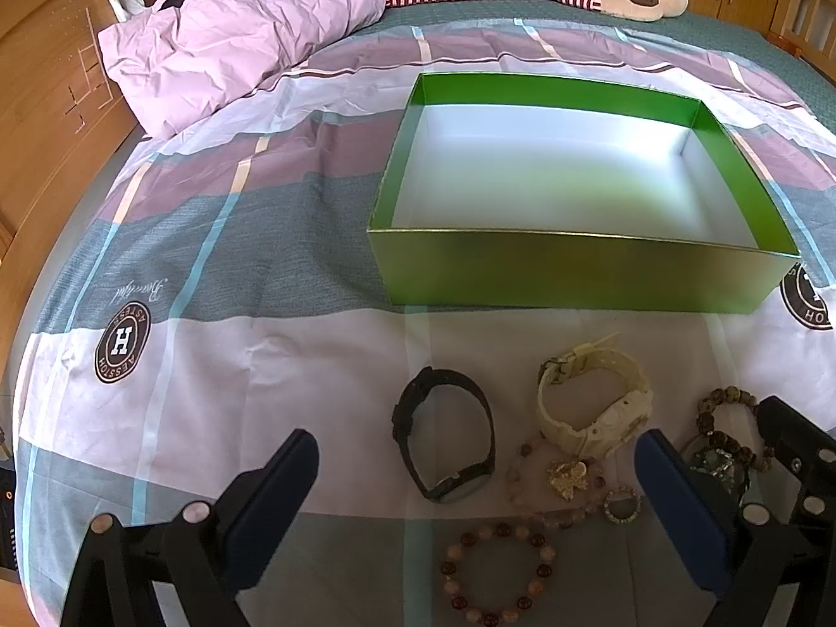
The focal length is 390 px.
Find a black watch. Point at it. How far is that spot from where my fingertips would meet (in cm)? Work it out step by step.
Where the fingertips would meet: at (475, 423), depth ~ 13.1 cm
Black watch: at (473, 477), depth ~ 19.3 cm
Ahead = object depth - fingertip depth = 19.3 - 13.1 = 6.2 cm
Right of the fingertips ~ -0.1 cm
Down from the fingertips ~ 4.7 cm
Distance = sqrt(ahead**2 + right**2 + down**2) = sqrt(6.2**2 + (-0.1)**2 + 4.7**2) = 7.8 cm
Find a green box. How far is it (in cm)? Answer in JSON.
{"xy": [525, 192], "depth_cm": 30.6}
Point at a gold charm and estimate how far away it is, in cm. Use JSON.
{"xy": [567, 477], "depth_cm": 18.8}
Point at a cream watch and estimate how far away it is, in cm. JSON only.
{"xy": [627, 414], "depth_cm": 17.6}
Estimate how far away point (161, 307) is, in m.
0.252
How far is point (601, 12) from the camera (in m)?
0.670
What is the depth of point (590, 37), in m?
0.518
